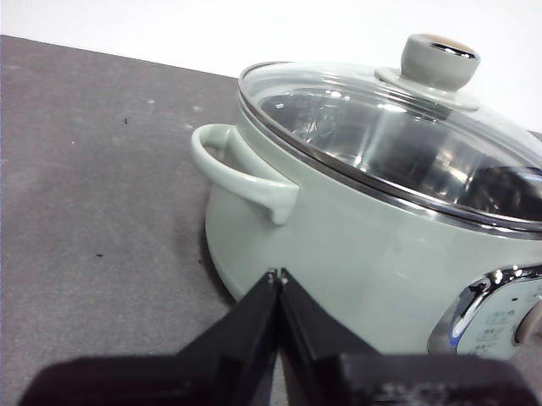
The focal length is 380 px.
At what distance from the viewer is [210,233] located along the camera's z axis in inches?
10.91

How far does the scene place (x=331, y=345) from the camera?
8.1 centimetres

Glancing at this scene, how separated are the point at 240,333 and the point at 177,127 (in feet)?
1.457

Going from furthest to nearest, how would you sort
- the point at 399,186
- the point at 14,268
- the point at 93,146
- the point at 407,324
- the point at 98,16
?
the point at 98,16 → the point at 93,146 → the point at 14,268 → the point at 407,324 → the point at 399,186

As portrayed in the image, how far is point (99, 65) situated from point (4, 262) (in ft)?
1.467

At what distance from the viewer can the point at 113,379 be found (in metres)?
0.053

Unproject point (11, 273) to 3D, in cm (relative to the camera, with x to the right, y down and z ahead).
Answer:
(-17.4, 4.6, 25.3)

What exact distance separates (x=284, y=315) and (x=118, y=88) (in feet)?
1.778

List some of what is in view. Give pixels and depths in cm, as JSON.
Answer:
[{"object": "steamer", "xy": [338, 246], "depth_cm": 19.3}]

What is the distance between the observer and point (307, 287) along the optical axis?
210 mm

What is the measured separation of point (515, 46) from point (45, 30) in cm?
90.8

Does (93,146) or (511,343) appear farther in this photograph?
(93,146)

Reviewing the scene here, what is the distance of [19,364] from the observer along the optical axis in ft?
0.681

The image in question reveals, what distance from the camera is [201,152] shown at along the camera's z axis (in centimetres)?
20.2

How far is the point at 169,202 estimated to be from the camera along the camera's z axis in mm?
357

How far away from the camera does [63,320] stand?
235 mm

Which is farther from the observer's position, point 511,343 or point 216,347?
point 511,343

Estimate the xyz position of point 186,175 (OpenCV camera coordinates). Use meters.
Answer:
(-0.095, -0.029, 0.403)
